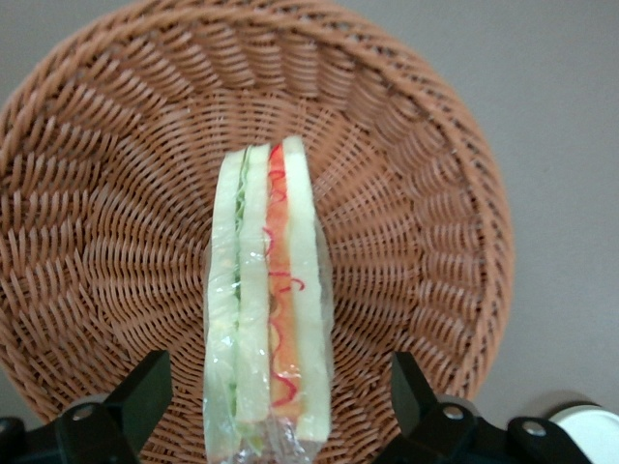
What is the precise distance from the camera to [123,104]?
213 millimetres

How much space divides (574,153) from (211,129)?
0.760 feet

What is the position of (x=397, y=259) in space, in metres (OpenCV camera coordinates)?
(0.054, 0.014, 0.241)

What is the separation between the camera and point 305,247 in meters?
0.17

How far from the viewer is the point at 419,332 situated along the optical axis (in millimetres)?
241

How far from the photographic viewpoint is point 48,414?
0.22 metres

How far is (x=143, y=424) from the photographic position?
0.12 meters

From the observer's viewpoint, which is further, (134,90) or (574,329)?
(574,329)

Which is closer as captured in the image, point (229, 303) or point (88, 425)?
point (88, 425)

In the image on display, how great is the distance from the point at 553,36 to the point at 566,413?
25.9cm

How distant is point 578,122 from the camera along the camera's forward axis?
23.8cm

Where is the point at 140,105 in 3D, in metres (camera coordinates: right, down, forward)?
(-0.100, -0.077, 0.218)

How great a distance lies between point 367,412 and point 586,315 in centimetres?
17.0

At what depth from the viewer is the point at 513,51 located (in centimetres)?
23.0

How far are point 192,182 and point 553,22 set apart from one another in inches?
9.49

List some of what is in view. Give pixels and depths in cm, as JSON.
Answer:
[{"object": "sandwich", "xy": [268, 318], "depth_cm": 15.0}]

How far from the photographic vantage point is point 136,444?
11.9 cm

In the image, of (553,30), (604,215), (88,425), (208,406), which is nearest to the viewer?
(88,425)
